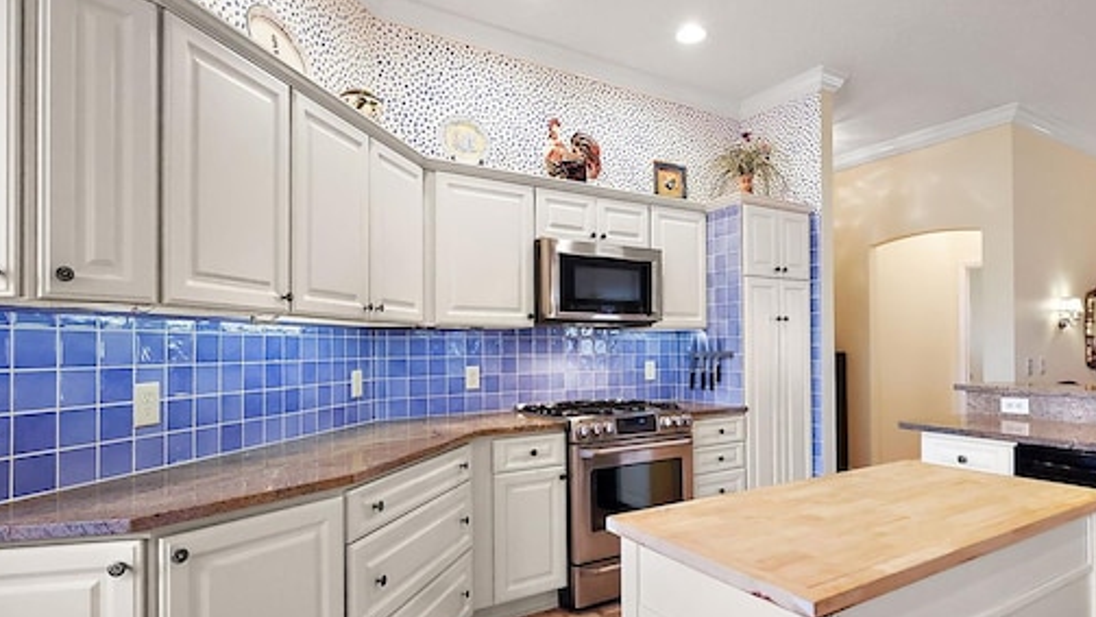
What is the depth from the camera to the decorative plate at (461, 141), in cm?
322.1
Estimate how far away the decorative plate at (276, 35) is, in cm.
224.6
